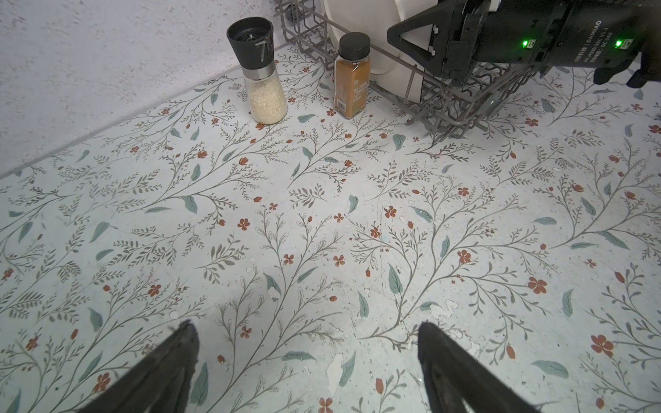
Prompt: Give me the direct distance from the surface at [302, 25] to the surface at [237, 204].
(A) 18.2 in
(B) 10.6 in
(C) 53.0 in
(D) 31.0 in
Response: (A) 18.2 in

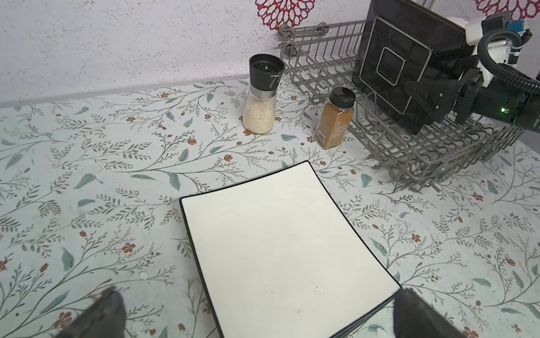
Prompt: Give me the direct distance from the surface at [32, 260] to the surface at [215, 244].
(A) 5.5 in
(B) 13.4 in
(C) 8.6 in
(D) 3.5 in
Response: (C) 8.6 in

